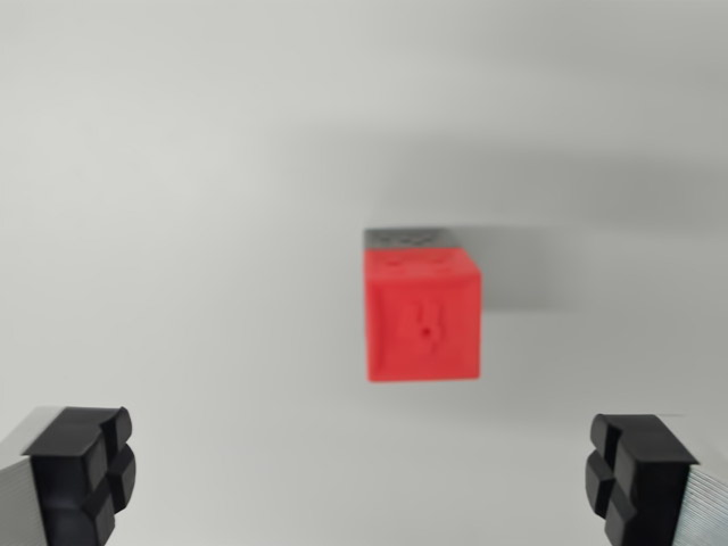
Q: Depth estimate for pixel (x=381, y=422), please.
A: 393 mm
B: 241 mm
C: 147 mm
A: A
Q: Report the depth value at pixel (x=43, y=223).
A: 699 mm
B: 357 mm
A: B
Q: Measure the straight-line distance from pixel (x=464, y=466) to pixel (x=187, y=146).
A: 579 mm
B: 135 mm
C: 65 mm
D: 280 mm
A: D
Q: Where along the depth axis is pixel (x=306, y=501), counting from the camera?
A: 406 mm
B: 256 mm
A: A
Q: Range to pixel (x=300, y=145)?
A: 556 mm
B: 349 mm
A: B
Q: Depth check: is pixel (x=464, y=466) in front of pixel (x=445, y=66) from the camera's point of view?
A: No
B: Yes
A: A
